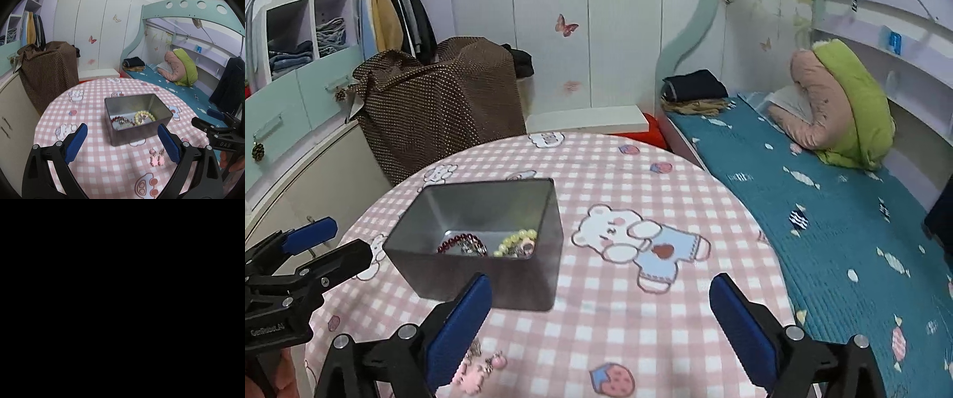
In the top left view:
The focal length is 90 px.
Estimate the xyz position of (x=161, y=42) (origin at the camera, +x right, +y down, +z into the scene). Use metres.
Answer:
(0.775, -1.119, 1.553)

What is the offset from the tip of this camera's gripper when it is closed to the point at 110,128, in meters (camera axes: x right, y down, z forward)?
(-0.023, 0.023, 0.043)

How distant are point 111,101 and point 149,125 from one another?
0.349 ft

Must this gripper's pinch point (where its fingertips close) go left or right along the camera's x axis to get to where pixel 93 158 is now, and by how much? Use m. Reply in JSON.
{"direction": "left", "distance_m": 0.060}

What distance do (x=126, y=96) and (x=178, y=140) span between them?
0.570ft

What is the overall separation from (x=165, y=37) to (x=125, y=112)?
198.2cm

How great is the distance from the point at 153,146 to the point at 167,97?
0.260m

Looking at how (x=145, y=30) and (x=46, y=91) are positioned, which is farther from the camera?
(x=145, y=30)

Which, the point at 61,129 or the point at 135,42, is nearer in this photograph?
the point at 61,129

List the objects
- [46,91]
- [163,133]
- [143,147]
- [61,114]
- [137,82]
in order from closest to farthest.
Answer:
1. [163,133]
2. [143,147]
3. [61,114]
4. [137,82]
5. [46,91]

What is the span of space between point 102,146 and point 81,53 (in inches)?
55.52

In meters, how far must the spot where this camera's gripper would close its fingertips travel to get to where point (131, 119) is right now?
0.133

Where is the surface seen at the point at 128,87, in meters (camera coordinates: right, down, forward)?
(0.025, -0.046, 0.409)

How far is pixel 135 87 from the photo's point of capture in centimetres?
41.6

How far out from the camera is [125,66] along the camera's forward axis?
1.403 meters

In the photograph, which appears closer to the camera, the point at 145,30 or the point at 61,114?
the point at 61,114

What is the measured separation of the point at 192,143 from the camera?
19.3cm

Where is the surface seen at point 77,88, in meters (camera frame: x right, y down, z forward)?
(-0.189, -0.042, 0.363)

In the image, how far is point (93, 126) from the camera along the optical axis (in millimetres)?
225

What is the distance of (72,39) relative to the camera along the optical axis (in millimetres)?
1016

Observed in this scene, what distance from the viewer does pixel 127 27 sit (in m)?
1.194

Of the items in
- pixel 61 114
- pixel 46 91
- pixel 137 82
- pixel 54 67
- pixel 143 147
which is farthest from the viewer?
pixel 46 91

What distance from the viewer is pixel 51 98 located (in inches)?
25.74

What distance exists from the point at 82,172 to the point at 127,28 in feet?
5.516

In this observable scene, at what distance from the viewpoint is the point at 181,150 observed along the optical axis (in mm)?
61

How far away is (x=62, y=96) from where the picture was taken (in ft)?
1.008

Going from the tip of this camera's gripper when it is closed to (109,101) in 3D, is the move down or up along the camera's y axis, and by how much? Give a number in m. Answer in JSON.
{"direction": "up", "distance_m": 0.028}
